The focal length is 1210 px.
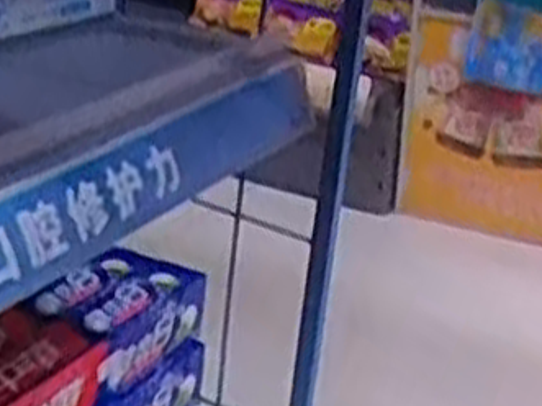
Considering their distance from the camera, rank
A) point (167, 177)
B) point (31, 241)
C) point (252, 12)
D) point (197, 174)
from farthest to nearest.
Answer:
point (197, 174) > point (252, 12) > point (167, 177) > point (31, 241)

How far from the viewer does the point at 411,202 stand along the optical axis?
5.553 ft

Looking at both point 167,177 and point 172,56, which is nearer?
point 167,177

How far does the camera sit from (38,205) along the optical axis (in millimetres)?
476

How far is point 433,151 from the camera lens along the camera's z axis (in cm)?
161.3

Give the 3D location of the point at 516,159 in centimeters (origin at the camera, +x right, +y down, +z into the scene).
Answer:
(32.7, -5.7, 158.9)

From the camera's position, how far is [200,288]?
30.29 inches

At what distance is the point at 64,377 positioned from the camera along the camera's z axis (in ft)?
2.15

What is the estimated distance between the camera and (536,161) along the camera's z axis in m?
1.57

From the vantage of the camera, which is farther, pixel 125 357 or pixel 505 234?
pixel 505 234

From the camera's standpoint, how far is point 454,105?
1623mm

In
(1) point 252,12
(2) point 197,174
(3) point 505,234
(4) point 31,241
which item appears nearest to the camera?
(4) point 31,241

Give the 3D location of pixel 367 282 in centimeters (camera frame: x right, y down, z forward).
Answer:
(11.3, 9.2, 140.7)

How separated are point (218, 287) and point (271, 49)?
16.9 cm

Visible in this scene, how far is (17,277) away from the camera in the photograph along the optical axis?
1.500 ft

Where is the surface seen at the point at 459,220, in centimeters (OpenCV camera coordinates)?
(26.1, 2.4, 166.3)

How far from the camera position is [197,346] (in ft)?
2.58

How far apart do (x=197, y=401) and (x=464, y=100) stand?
2.987ft

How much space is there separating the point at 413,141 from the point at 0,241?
3.907 feet

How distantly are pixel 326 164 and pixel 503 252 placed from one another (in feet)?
3.34

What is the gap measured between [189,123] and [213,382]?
17.6 centimetres

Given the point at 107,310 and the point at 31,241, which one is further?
the point at 107,310

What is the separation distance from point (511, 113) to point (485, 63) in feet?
0.26
